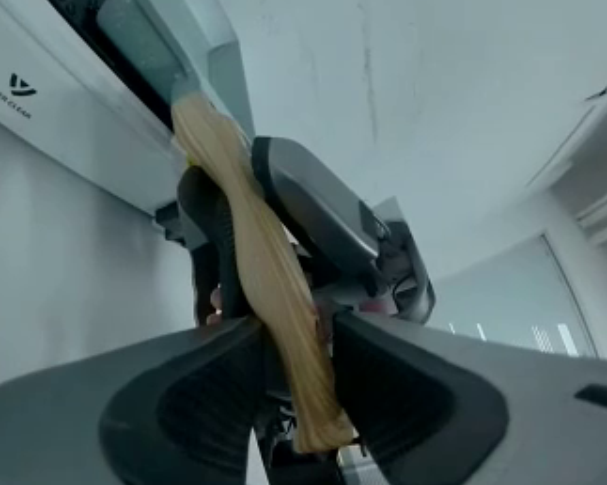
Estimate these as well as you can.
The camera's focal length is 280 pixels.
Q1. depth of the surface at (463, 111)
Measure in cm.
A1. 65.5cm

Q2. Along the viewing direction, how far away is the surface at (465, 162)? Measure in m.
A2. 0.954m

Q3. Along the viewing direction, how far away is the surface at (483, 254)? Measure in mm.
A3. 2048mm

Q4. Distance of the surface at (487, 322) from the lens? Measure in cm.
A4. 202.5cm

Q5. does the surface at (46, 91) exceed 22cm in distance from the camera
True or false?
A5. false

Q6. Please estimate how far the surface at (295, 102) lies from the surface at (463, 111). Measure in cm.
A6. 48.9cm

